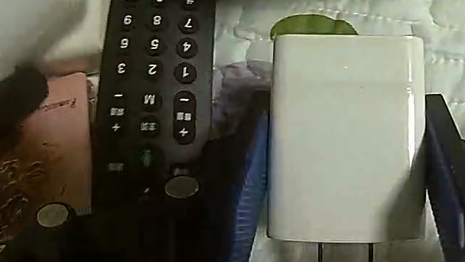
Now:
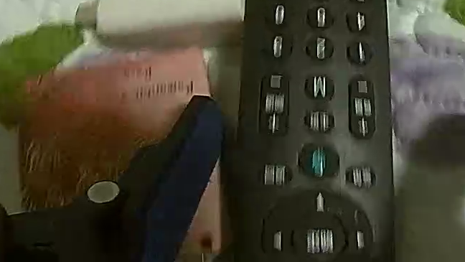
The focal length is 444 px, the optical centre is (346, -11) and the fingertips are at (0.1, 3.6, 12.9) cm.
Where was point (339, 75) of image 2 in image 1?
[166, 91]
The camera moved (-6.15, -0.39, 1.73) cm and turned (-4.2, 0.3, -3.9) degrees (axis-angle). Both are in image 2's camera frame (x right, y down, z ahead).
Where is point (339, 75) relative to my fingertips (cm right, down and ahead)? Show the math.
Match in image 1: (166, 91)
Lens distortion: too large to triangulate
Depth: about 12.2 cm
Right of the camera = (x - centre x) * depth / focal length = (339 - 346) * 12.2 / 444 = -0.2 cm
Down from the camera = (y - centre y) * depth / focal length = (75 - (-11)) * 12.2 / 444 = 2.4 cm
Offset = (right, down, depth) - fingertips = (-0.2, 2.4, 12.2) - (0.1, 3.6, 12.9) = (-0.3, -1.2, -0.7) cm
Would the fingertips close on that exact spot? maybe
